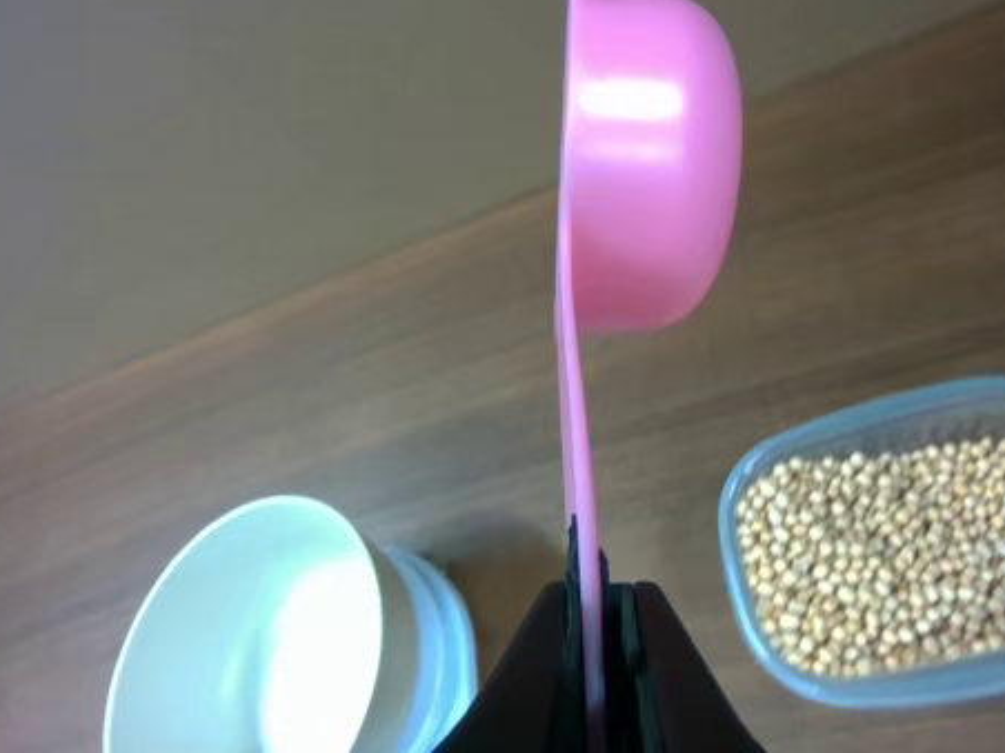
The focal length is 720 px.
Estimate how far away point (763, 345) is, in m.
0.439
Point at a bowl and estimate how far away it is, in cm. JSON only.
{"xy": [974, 407], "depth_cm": 31.3}
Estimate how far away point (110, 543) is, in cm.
57.2
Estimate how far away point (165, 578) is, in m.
0.389
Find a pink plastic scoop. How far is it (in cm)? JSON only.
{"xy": [652, 85], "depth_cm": 11.1}
